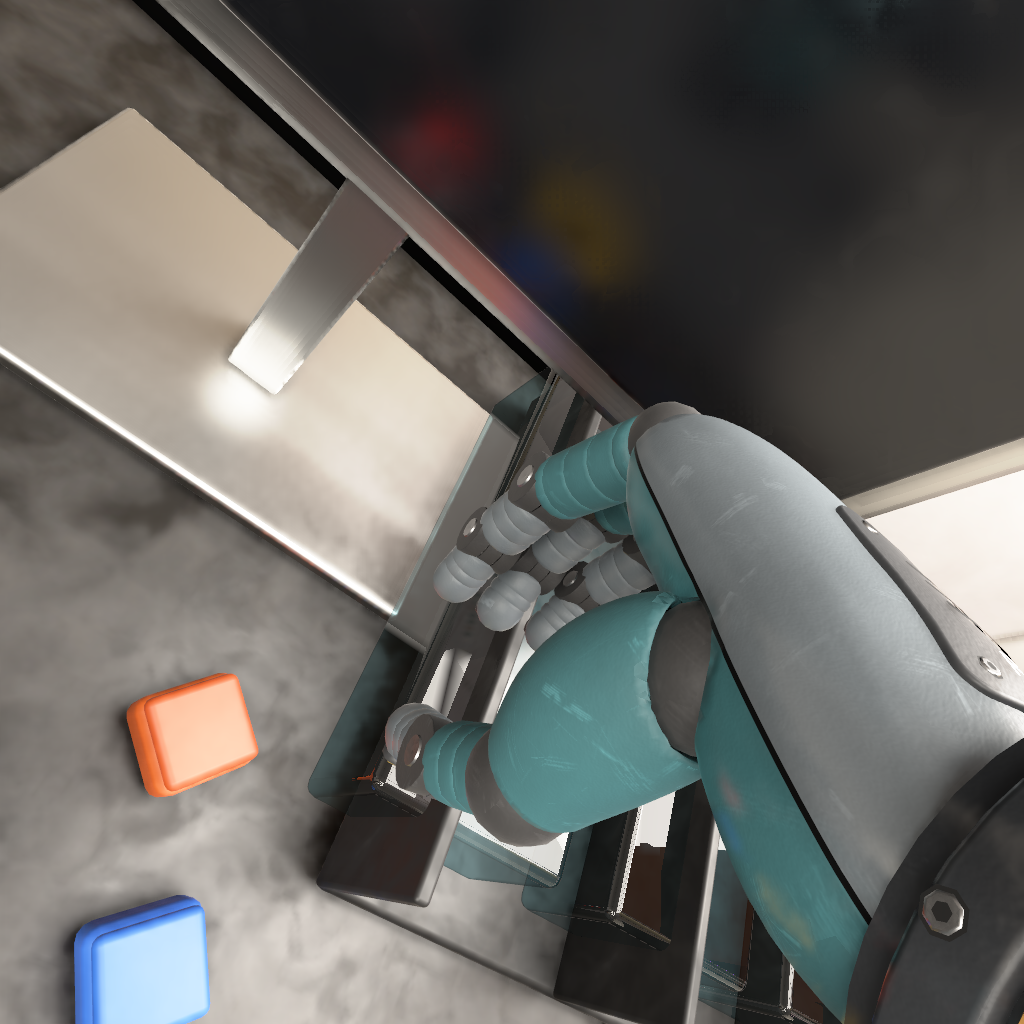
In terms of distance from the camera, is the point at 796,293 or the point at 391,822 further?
the point at 391,822

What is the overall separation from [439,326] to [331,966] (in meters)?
0.50

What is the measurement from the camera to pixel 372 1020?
0.42 metres

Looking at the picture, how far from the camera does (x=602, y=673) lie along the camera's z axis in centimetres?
9.9

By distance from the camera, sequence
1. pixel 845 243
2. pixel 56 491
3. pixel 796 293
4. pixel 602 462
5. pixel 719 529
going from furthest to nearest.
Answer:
1. pixel 56 491
2. pixel 796 293
3. pixel 845 243
4. pixel 602 462
5. pixel 719 529

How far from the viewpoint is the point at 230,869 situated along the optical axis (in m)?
0.40

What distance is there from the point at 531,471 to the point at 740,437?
0.07m

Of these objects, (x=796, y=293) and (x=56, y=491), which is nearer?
(x=796, y=293)

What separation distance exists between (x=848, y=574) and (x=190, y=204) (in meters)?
0.55

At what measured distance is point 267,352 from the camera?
464 millimetres

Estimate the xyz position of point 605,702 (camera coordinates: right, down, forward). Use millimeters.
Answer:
(13, 27, 99)

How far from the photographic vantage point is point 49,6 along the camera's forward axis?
0.51 meters

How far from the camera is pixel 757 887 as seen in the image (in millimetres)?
78

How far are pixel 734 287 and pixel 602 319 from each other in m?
0.06

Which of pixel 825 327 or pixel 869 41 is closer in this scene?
pixel 869 41

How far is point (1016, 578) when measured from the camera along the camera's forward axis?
92.65 inches

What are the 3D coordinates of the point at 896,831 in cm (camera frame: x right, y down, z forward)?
(3.7, 3.0, 6.6)

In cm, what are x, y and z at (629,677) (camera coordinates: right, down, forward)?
(1.6, 2.3, 9.7)

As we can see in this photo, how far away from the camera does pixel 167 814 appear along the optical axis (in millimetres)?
392

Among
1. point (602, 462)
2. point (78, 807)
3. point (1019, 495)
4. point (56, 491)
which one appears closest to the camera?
point (602, 462)

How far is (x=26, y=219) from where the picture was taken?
1.419 ft

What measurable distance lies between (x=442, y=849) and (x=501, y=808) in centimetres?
25.8

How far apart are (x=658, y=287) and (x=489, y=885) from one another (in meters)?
0.41
